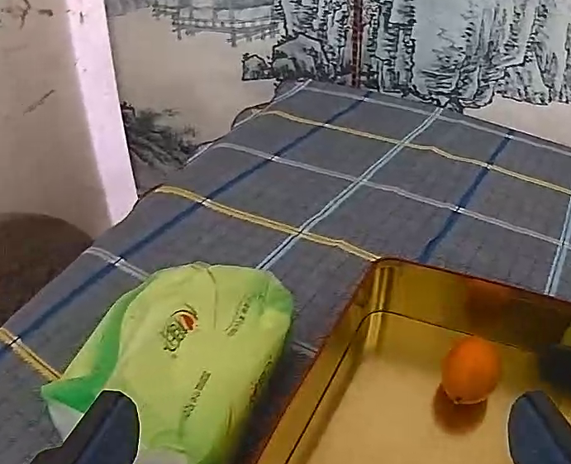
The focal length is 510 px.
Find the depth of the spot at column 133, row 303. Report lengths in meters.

0.267 meters

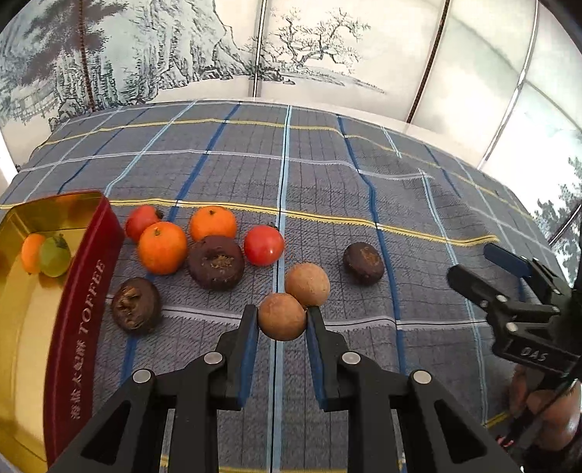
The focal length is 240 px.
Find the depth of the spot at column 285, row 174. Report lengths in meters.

0.276 meters

